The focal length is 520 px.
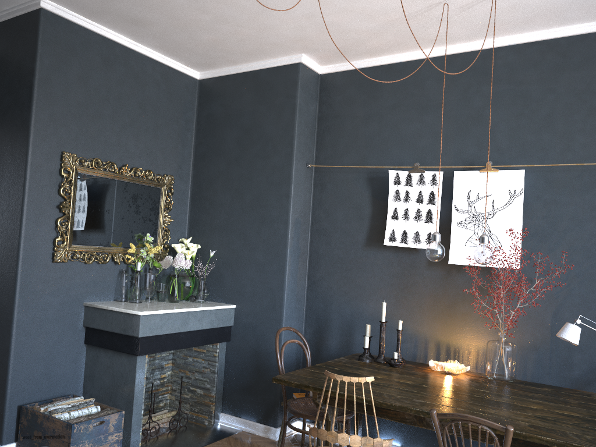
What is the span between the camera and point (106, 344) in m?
3.64

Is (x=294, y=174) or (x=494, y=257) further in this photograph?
(x=294, y=174)

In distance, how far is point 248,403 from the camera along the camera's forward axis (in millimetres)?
4130

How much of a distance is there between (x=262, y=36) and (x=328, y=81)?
2.46ft

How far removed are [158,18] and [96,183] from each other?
4.12 feet

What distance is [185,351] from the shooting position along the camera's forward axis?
173 inches

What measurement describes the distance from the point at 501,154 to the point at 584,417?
1.76 m

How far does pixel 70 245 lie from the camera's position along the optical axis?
11.9ft

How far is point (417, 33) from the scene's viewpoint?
3574mm

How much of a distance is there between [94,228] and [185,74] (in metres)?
1.64

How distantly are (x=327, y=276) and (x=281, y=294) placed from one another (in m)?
0.41

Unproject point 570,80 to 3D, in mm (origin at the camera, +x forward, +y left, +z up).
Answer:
(3330, -1756, 975)

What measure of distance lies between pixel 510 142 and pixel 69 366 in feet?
11.3

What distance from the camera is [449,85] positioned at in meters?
3.75

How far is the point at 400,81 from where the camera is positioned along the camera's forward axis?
3.96m

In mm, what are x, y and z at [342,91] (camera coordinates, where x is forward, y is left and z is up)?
(4227, -365, 1147)

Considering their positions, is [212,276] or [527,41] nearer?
[527,41]

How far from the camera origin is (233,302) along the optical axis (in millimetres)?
4286

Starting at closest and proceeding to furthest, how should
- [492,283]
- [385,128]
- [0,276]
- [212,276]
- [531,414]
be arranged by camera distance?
[531,414], [492,283], [0,276], [385,128], [212,276]

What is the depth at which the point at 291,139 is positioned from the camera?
410cm

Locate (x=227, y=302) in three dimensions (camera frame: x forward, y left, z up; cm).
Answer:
(432, 59, -59)

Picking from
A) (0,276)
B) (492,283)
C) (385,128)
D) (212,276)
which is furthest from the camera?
(212,276)
